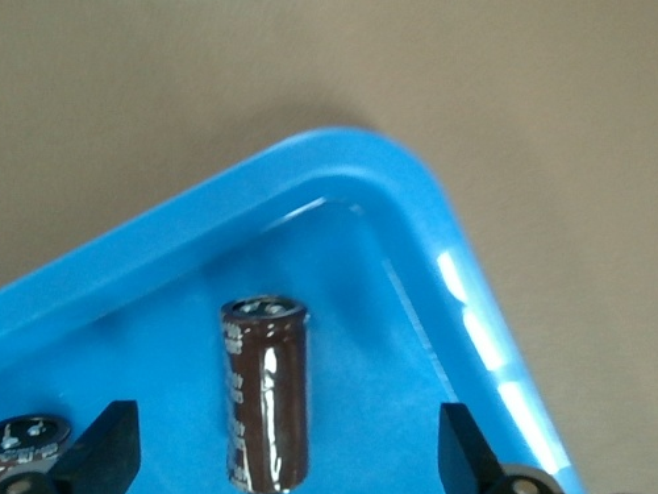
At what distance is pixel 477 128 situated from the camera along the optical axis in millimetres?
181

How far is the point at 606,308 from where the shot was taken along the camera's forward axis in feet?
0.634

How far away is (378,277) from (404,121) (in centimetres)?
5.6

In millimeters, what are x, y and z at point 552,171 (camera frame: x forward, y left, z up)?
(184, -80, 27)

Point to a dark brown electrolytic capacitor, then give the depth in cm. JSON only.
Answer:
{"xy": [266, 397], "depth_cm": 16.5}

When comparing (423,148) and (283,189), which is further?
(423,148)

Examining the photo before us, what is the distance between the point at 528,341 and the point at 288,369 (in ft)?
0.306

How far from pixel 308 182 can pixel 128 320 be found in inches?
3.51

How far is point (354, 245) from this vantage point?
0.185 meters

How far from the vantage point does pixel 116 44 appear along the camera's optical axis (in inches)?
6.81

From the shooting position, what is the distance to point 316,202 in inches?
7.13

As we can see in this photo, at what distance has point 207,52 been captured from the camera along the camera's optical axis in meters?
0.174

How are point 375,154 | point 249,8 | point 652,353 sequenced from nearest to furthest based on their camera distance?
point 375,154
point 249,8
point 652,353

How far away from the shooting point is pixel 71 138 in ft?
0.583

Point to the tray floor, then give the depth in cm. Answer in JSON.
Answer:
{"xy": [383, 444], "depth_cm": 19.8}

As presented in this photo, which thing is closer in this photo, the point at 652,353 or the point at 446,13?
the point at 446,13

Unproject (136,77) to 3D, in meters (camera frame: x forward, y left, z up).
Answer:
(0.175, 0.067, 0.059)

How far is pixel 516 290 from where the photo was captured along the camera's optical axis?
0.627 feet

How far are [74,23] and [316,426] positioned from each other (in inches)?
6.66
